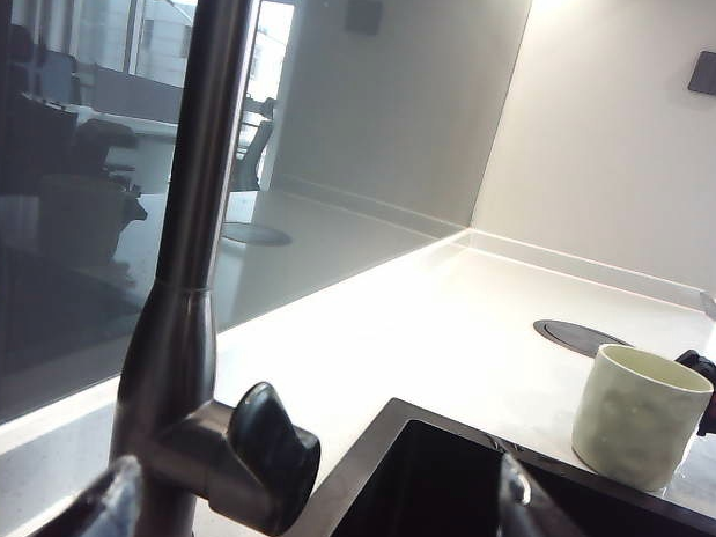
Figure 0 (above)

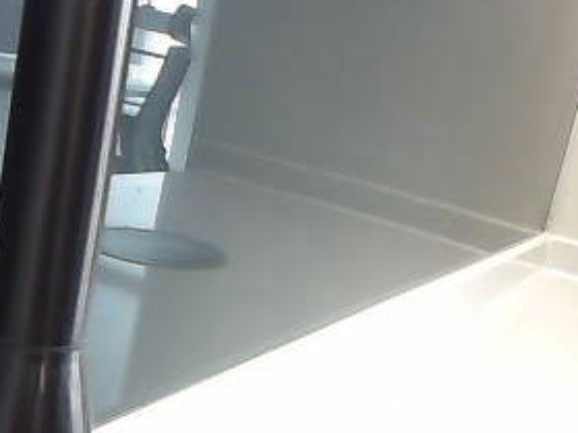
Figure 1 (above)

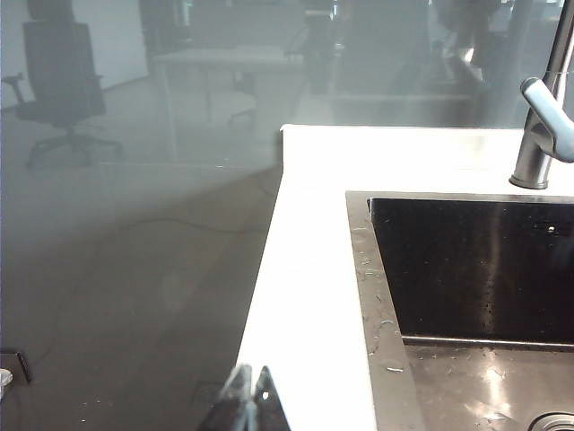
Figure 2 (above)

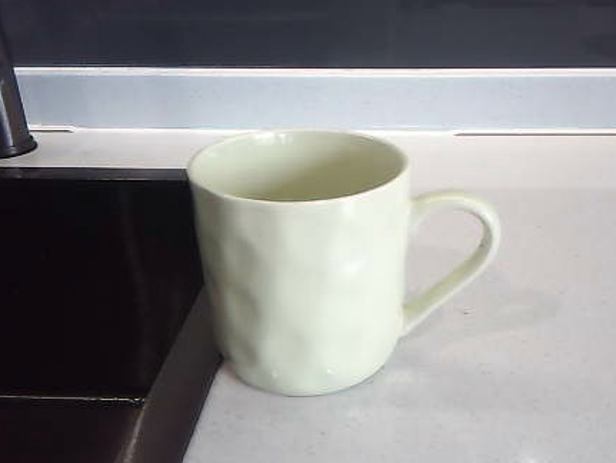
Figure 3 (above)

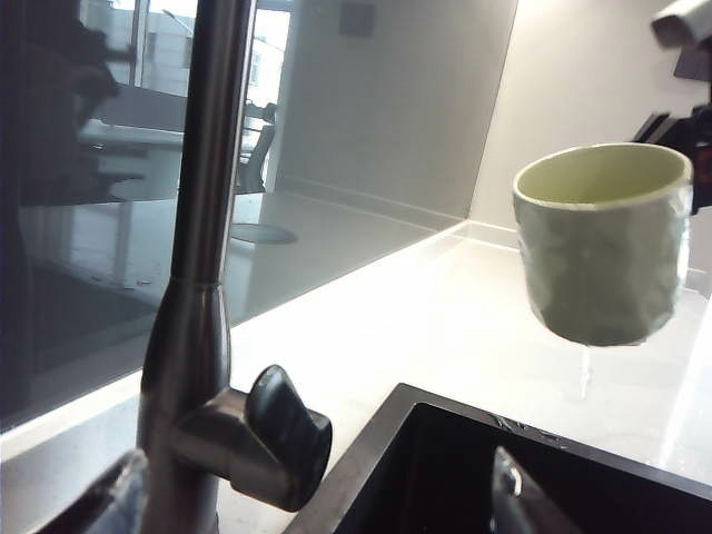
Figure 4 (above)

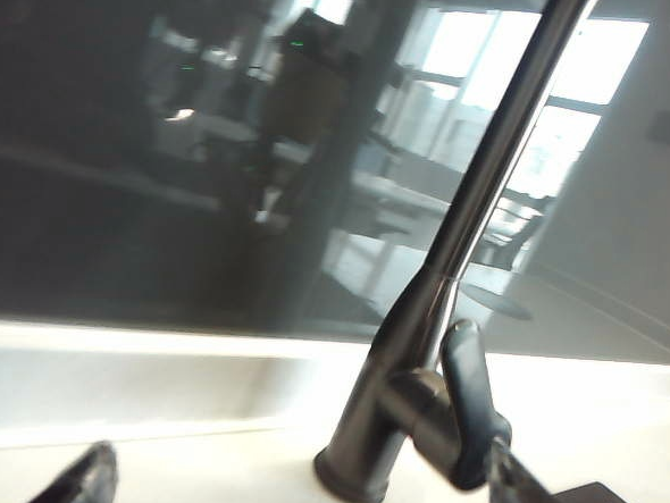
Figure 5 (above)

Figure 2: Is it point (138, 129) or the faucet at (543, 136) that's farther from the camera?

Probably point (138, 129).

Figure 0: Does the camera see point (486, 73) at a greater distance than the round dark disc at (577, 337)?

yes

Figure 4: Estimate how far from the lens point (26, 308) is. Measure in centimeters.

I'd say 25.2 centimetres.

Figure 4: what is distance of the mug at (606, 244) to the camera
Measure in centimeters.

Somewhere near 26.4 centimetres.

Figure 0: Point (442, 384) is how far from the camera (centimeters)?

Looks like 52.4 centimetres.

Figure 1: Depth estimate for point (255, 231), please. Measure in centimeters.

Point (255, 231) sits about 52.9 centimetres away.

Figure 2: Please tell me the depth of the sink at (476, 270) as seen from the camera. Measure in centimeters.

Estimated at 49.7 centimetres.

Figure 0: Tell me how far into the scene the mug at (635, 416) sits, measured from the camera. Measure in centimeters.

Its depth is about 41.2 centimetres.

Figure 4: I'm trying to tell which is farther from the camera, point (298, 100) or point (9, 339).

Point (298, 100), by depth.

